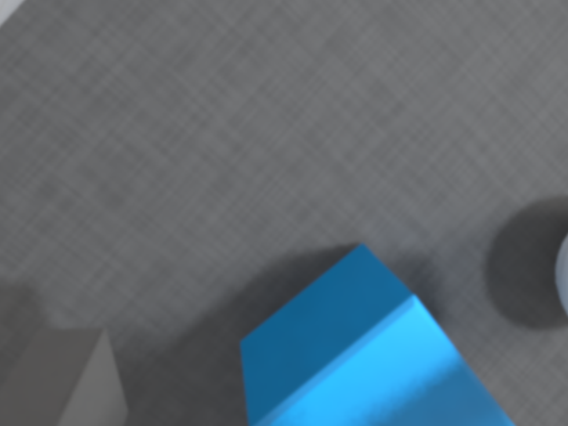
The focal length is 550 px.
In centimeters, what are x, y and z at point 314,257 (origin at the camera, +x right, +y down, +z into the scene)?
(0.9, 1.2, 15.6)

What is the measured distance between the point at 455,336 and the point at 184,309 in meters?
0.080

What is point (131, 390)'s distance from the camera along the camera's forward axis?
158 mm

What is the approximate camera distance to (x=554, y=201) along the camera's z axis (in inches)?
6.37

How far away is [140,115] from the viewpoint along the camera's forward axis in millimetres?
142

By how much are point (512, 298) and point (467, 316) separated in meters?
0.015

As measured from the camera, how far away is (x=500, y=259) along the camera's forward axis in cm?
16.4

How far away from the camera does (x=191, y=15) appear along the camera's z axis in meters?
0.138

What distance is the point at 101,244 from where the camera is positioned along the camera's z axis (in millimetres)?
148

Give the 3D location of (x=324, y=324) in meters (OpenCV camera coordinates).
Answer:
(0.010, 0.026, 0.132)

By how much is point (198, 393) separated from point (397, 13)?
0.118 metres

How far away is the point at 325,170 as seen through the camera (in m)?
0.151

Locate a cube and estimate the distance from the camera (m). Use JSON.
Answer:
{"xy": [368, 392], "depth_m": 0.118}

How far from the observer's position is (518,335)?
0.170 meters

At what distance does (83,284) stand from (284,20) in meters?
0.086
